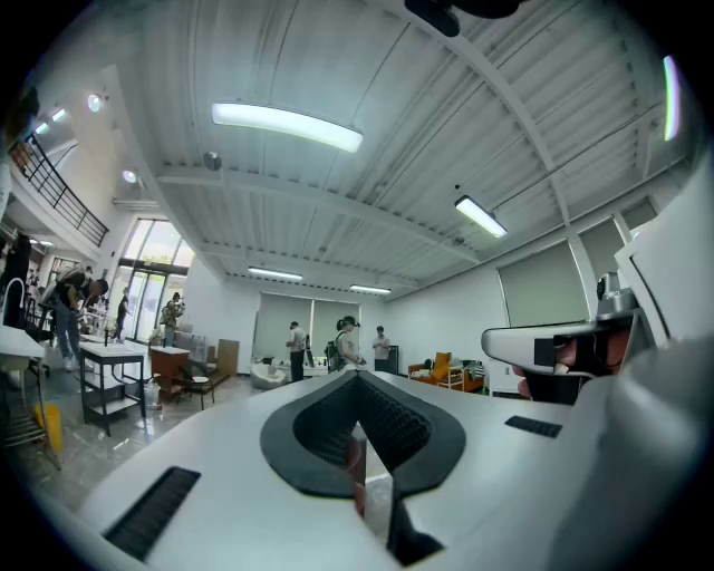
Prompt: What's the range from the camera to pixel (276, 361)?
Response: 450 centimetres or so.

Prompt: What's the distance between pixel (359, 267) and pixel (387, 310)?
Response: About 283 centimetres.

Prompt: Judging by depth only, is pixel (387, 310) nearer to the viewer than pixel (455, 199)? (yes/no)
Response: No

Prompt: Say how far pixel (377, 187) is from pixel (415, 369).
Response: About 424 centimetres apart.

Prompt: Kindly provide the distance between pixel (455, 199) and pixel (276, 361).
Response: roughly 568 centimetres

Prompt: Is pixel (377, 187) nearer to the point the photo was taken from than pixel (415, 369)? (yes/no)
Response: Yes

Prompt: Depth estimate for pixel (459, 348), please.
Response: That's 352 centimetres.

